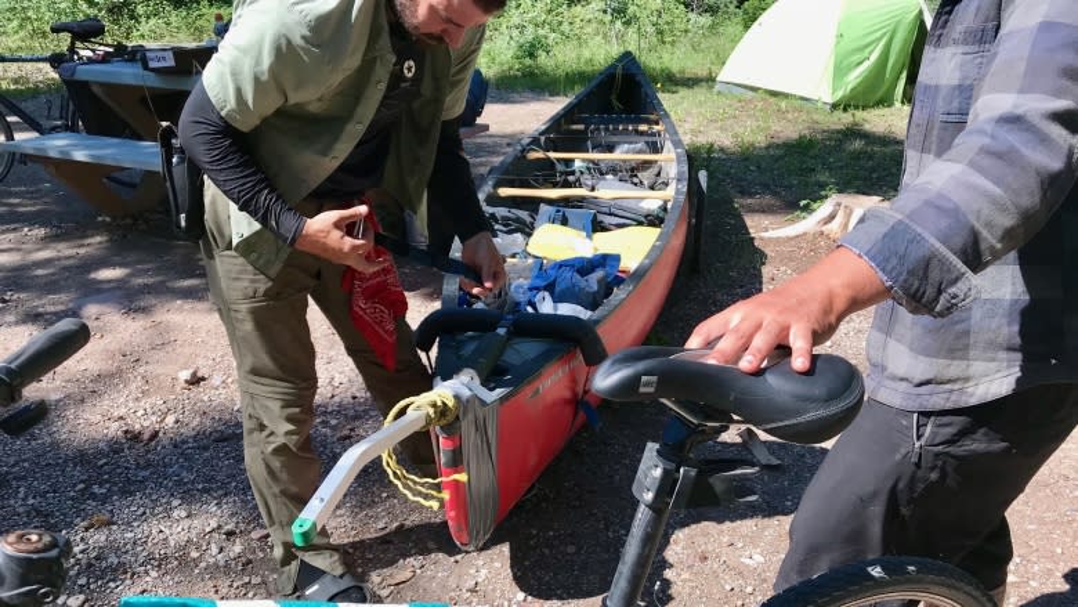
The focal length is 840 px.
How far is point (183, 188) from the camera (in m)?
2.547
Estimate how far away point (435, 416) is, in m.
2.377
